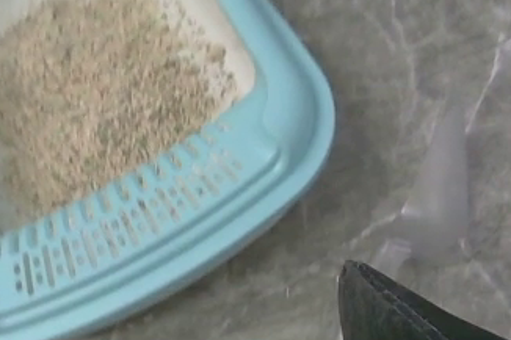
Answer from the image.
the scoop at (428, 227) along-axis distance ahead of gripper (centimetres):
19.0
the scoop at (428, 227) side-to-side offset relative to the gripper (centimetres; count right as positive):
+18.4
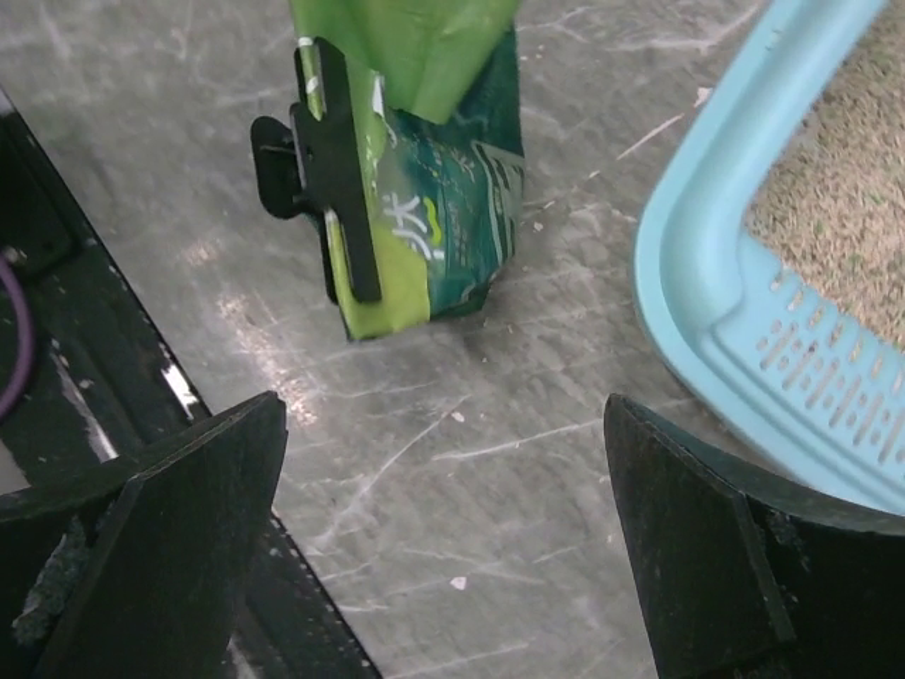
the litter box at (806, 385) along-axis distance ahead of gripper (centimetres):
7.6
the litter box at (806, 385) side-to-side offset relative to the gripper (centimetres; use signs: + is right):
+17.5
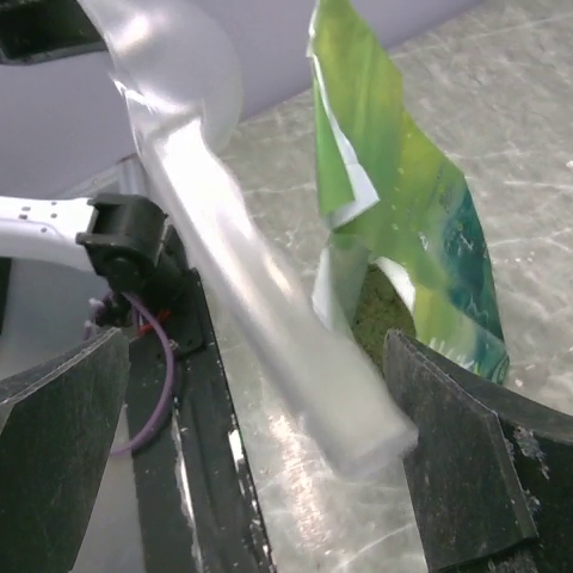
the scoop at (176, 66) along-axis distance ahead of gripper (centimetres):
6.3
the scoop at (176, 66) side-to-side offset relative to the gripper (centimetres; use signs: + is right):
-2.5
